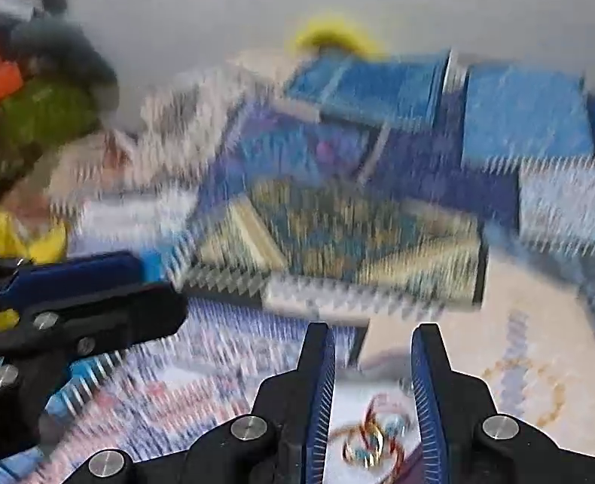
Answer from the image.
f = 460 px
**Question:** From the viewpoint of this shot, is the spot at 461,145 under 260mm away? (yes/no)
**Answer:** no

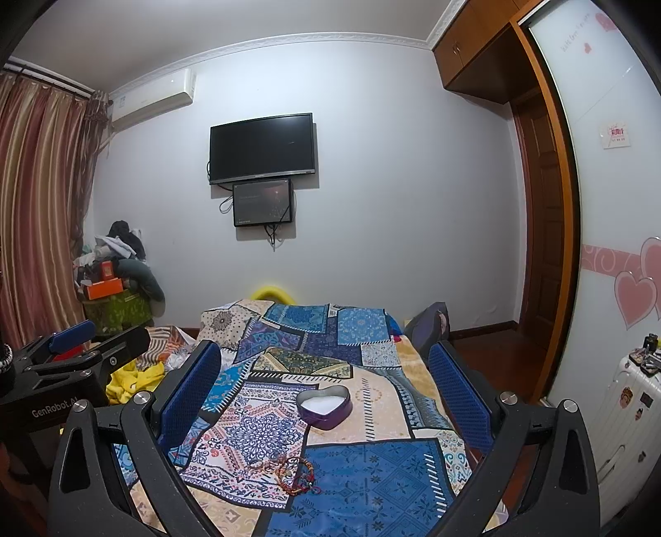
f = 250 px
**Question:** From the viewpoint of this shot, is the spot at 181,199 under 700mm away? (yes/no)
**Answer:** no

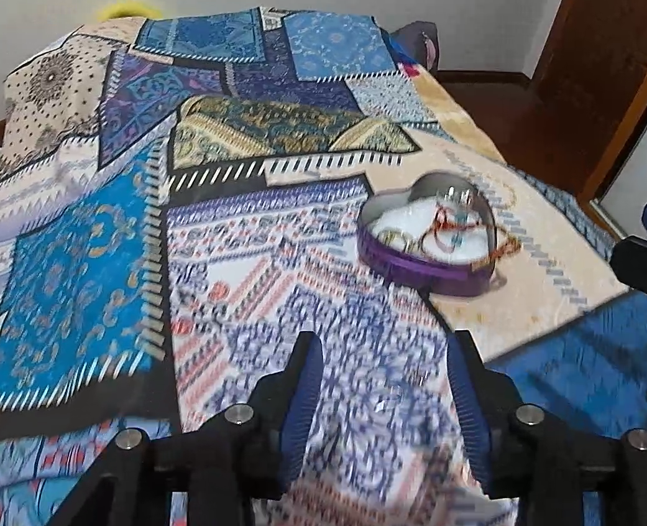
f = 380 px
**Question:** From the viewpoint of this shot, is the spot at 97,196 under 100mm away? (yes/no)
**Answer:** no

